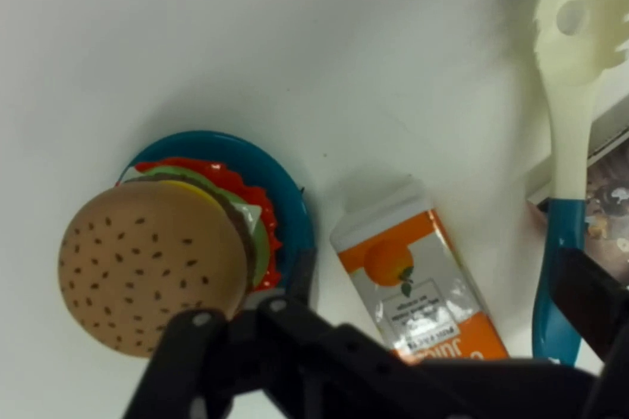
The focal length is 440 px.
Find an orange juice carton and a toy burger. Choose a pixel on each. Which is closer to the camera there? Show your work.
Orange juice carton: at (391, 242), depth ~ 17.6 cm
Toy burger: at (172, 247), depth ~ 14.0 cm
Depths: 14.0 < 17.6
Closer: toy burger
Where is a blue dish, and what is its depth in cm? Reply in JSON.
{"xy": [195, 144], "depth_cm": 18.7}
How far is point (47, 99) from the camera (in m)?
0.20
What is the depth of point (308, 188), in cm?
19.7
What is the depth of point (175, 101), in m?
0.20
